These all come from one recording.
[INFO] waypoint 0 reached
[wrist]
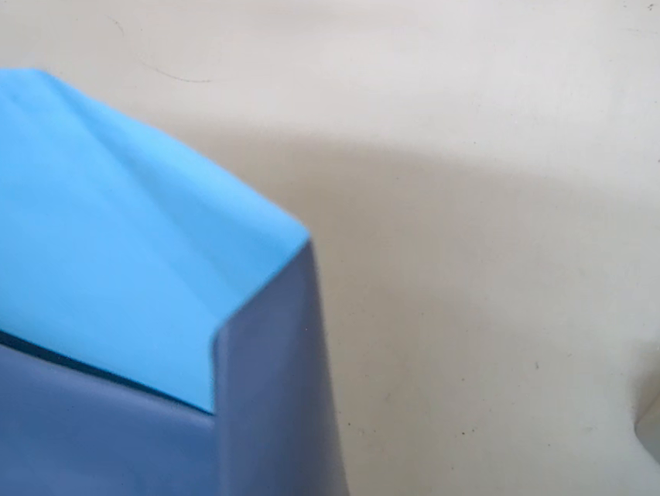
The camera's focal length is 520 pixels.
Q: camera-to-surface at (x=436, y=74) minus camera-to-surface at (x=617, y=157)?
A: ~5.6 centimetres
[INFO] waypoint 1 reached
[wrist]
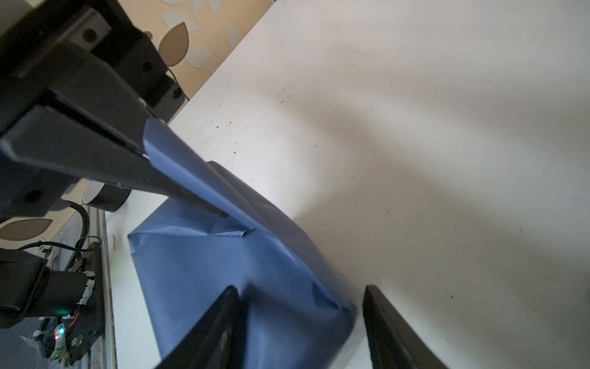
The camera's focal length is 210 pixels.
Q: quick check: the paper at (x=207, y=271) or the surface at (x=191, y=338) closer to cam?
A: The surface at (x=191, y=338)
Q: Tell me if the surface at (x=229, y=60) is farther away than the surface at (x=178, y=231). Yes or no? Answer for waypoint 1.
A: Yes
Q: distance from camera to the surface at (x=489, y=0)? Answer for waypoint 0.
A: ~38.1 centimetres
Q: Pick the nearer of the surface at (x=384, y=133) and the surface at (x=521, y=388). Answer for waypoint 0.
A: The surface at (x=521, y=388)
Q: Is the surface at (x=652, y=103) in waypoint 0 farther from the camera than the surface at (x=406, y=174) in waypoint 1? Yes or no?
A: Yes
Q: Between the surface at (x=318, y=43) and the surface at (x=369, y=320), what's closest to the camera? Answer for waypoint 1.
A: The surface at (x=369, y=320)
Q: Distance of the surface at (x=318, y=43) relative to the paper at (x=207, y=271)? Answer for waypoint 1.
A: ~42.4 centimetres
